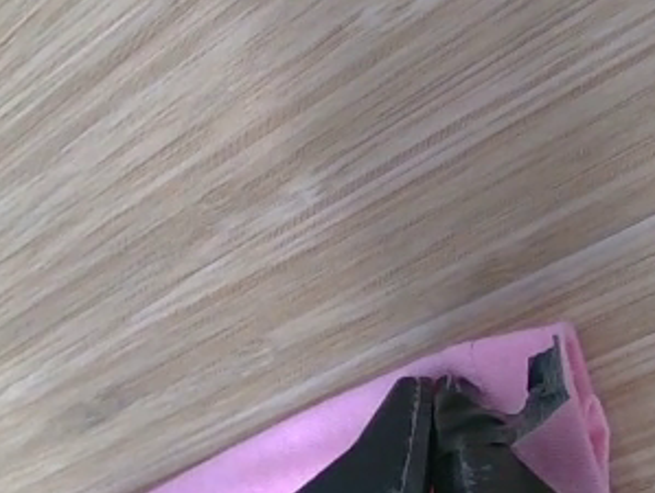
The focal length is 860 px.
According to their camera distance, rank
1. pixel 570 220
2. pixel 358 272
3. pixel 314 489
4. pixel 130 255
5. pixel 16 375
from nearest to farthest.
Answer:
1. pixel 314 489
2. pixel 570 220
3. pixel 358 272
4. pixel 130 255
5. pixel 16 375

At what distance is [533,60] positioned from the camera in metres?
0.133

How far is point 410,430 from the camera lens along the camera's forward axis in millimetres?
118

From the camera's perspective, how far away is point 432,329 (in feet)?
0.494

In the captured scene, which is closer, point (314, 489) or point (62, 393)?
point (314, 489)

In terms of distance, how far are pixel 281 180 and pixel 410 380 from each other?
1.69 inches

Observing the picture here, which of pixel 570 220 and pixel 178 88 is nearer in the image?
pixel 570 220

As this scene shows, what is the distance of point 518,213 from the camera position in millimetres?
139

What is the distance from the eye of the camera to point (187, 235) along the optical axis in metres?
0.171

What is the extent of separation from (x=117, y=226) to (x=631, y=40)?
0.345 ft

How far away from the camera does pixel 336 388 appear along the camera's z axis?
0.162 m

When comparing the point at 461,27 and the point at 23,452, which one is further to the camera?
the point at 23,452

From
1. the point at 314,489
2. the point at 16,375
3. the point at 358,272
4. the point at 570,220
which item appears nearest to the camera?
the point at 314,489

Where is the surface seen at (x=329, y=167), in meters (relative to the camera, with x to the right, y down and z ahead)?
(0.001, -0.014, 0.154)

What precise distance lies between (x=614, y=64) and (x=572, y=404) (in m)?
0.054

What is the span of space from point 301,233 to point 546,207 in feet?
0.151

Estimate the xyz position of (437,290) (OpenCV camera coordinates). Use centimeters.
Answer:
(1.9, 0.8, 14.9)

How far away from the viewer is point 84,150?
7.01 inches

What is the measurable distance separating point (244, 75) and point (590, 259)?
69 mm

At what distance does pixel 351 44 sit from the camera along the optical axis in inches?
5.80

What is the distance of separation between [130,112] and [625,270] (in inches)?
3.82

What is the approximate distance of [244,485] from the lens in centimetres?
17.8

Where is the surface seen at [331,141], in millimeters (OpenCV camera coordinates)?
(1, -18, 153)
